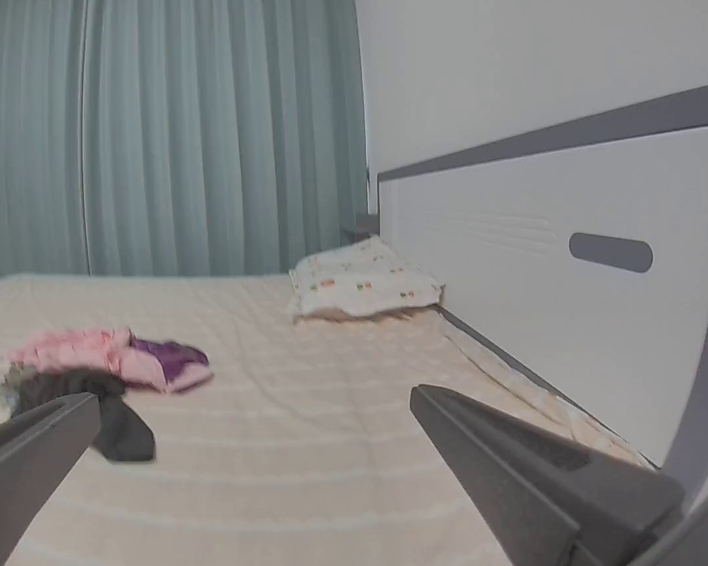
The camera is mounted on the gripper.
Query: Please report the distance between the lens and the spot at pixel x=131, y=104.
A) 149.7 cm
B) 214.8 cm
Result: A
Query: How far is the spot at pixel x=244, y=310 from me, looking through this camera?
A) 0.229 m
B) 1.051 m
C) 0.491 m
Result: B
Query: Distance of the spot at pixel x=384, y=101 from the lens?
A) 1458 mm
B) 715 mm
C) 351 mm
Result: A
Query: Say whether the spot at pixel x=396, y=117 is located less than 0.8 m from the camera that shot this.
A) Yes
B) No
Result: B
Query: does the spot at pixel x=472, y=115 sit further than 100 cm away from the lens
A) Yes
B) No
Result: B
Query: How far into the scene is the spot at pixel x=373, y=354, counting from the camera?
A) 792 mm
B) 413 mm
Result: A
